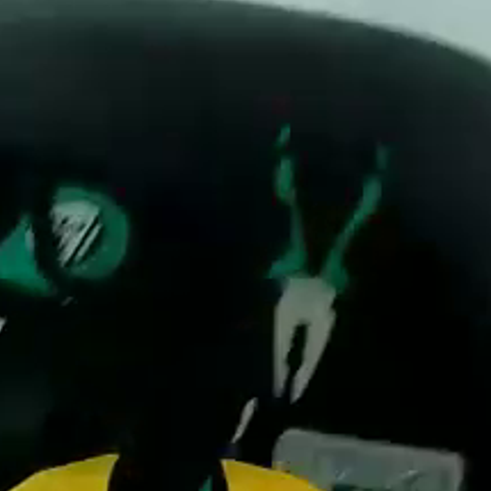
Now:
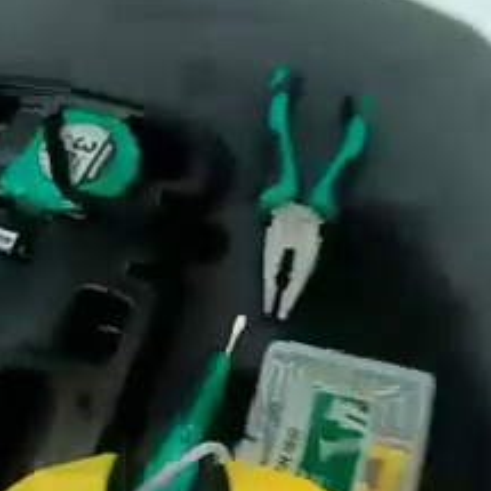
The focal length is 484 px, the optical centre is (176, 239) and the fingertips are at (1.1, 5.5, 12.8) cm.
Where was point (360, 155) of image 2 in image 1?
[375, 215]
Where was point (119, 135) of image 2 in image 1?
[110, 213]
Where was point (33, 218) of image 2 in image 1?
[19, 303]
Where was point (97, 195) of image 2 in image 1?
[85, 279]
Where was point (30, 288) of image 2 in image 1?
[18, 378]
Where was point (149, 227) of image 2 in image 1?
[143, 311]
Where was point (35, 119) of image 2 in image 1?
[25, 196]
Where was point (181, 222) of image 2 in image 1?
[178, 305]
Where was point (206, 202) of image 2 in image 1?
[206, 281]
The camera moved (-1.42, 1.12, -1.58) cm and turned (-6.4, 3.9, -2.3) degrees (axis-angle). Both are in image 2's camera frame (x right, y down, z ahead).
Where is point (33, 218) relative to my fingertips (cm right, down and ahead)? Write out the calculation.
In image 1: (19, 303)
Lens distortion: small
With the camera's turn undone = (19, 303) rotated by (6.4, -3.9, 2.3) degrees = (-18, 242)
Disparity in x = -18 - 33 = -51 px
Pixels from centre = -18 - 176 = -194 px
Depth = (focal length * move right - pixels from centre * move ahead) / disparity = (484 * (-1.42) - (-194) * (-1.58)) / (-51) = (-687.28 - 306.52) / (-51) = -993.8 / (-51) = 19.5 cm
Right of the camera ~ -6.0 cm
Down from the camera ~ -0.9 cm
From the fingertips = (right, down, depth) - fingertips = (-6.0, -0.9, 19.5) - (1.1, 5.5, 12.8) = (-7.1, -6.4, 6.7) cm
Would the fingertips close on that exact spot? no
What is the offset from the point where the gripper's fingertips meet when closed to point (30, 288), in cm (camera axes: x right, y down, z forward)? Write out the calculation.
In image 1: (18, 378)
Lens distortion: too large to triangulate
Depth ~ 18.7 cm
Right of the camera ~ -5.8 cm
Down from the camera ~ 2.0 cm
From the fingertips = (right, down, depth) - fingertips = (-5.8, 2.0, 18.7) - (1.1, 5.5, 12.8) = (-6.9, -3.5, 5.9) cm
Would the fingertips close on that exact spot? no
